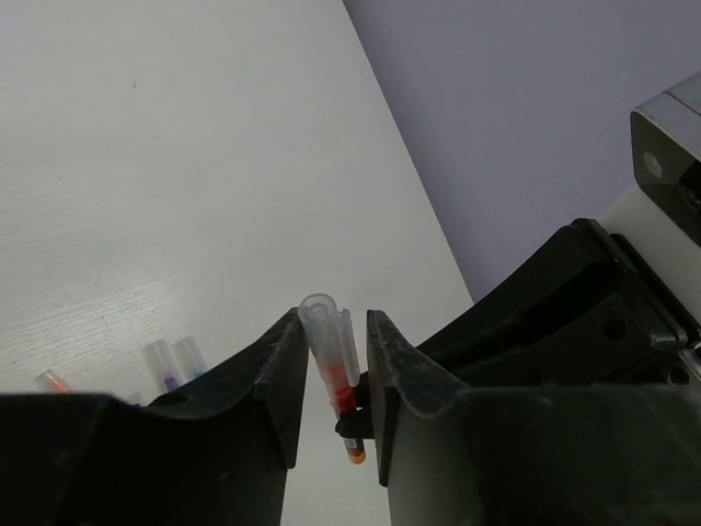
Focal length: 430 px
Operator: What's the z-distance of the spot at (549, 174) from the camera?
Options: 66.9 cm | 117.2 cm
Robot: 66.9 cm
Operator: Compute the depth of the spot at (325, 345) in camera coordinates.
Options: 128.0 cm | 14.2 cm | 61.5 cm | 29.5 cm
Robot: 14.2 cm
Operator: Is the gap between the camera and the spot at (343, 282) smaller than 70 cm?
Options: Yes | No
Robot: Yes
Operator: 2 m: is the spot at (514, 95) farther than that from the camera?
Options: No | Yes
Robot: No
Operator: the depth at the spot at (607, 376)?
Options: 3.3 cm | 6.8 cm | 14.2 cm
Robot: 14.2 cm
